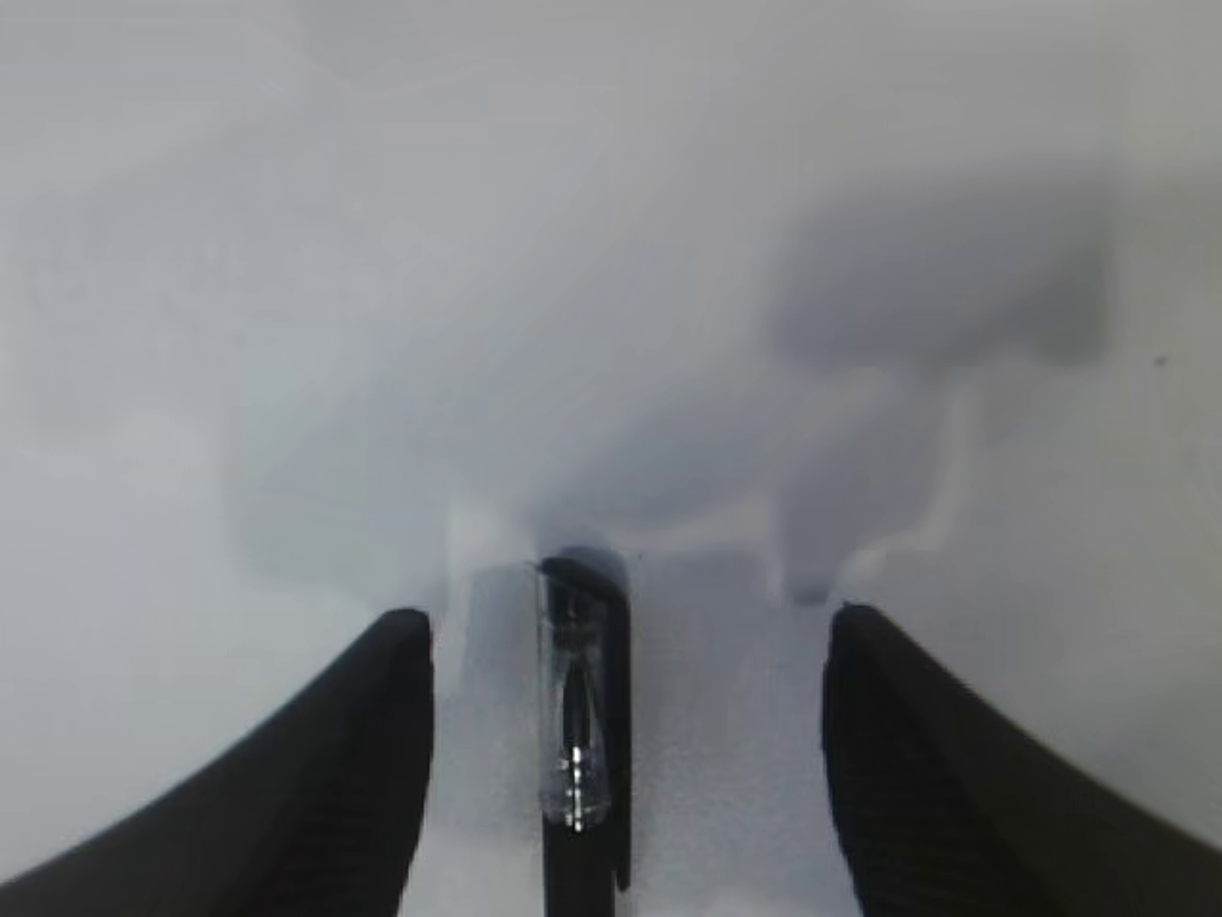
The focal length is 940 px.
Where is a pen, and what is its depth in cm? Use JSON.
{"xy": [583, 606], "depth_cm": 13.4}
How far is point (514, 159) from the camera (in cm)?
12.9
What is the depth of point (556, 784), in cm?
13.9
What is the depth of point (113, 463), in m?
0.130
